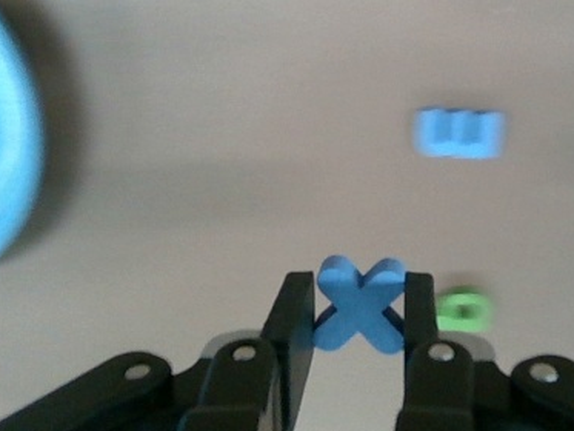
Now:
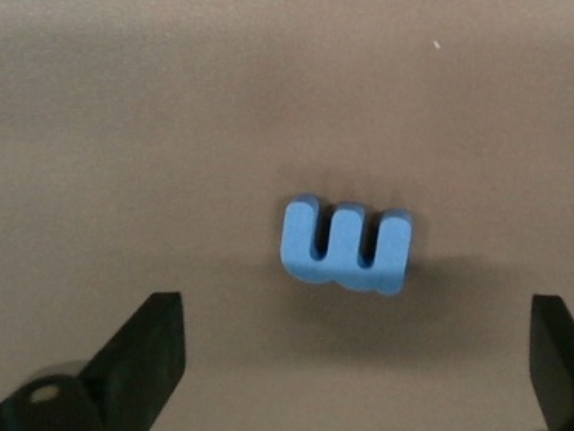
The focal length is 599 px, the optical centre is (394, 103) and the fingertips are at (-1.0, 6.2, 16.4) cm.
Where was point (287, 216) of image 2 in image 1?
[418, 120]
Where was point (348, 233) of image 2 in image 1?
[460, 125]
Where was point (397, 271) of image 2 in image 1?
[494, 144]
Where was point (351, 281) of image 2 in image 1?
[464, 153]
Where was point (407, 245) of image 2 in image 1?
[498, 128]
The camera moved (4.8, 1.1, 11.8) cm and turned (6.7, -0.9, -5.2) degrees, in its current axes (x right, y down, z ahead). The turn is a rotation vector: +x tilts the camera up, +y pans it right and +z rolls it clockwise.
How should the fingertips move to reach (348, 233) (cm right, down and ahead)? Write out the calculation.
In image 1: (460, 125)
Lens distortion: small
Corrected for the turn = (460, 125) rotated by (-6.7, 0.9, 5.2) degrees = (465, 202)
Disparity in x = 465 - 348 = 117 px
Pixels from centre = 465 - 394 = 71 px
Depth = (focal length * move right - pixels from centre * move ahead) / disparity = (599 * 4.8 - 71 * 11.8) / 117 = (2875.2 - 837.8) / 117 = 2037.4 / 117 = 17.4 cm
Right of the camera = (x - centre x) * depth / focal length = (348 - 394) * 17.4 / 599 = -1.3 cm
Down from the camera = (y - centre y) * depth / focal length = (233 - 103) * 17.4 / 599 = 3.8 cm
From the fingertips = (right, down, depth) - fingertips = (-1.3, 3.8, 17.4) - (-1.0, 6.2, 16.4) = (-0.3, -2.4, 1.0) cm
Between the fingers? no
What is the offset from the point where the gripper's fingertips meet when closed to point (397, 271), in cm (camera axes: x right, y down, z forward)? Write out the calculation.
In image 1: (494, 144)
Lens distortion: small
Corrected for the turn = (494, 144) rotated by (-6.7, 0.9, 5.2) degrees = (498, 225)
Disparity in x = 498 - 397 = 101 px
Pixels from centre = 498 - 394 = 104 px
Depth = (focal length * move right - pixels from centre * move ahead) / disparity = (599 * 4.8 - 104 * 11.8) / 101 = (2875.2 - 1227.2) / 101 = 1648 / 101 = 16.3 cm
Right of the camera = (x - centre x) * depth / focal length = (397 - 394) * 16.3 / 599 = 0.1 cm
Down from the camera = (y - centre y) * depth / focal length = (271 - 103) * 16.3 / 599 = 4.6 cm
From the fingertips = (right, down, depth) - fingertips = (0.1, 4.6, 16.3) - (-1.0, 6.2, 16.4) = (1.1, -1.6, -0.1) cm
Between the fingers? maybe
